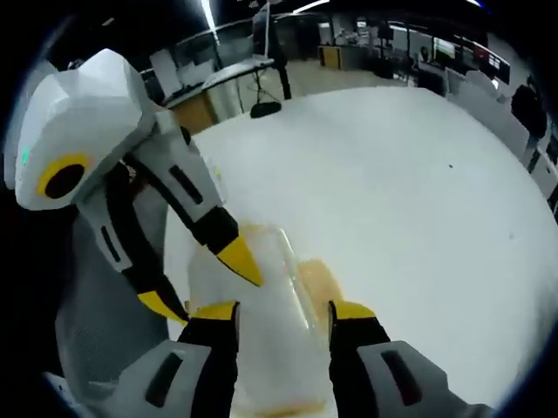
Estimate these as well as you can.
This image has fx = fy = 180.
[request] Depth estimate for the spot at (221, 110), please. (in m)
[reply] Approximately 1.785 m
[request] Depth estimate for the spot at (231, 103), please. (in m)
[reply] Approximately 1.755 m
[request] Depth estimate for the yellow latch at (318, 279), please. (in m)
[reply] Approximately 0.208 m
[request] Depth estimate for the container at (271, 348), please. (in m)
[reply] Approximately 0.170 m
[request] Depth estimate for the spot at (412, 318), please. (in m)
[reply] Approximately 0.150 m
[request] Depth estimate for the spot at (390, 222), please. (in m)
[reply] Approximately 0.229 m
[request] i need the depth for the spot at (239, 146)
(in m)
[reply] Approximately 0.413 m
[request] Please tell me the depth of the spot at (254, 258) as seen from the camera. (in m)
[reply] Approximately 0.241 m
